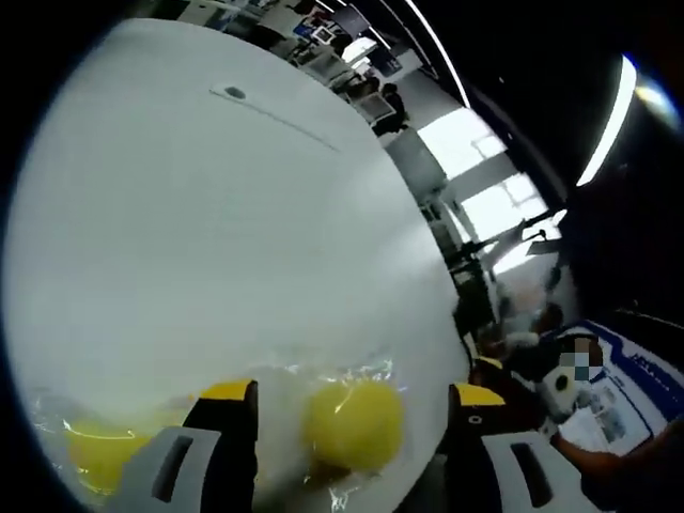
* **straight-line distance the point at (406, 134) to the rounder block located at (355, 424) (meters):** 1.4
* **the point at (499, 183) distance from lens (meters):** 3.5
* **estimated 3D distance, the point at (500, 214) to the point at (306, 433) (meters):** 4.7
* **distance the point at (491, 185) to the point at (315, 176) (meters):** 4.7
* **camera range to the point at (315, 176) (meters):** 0.3
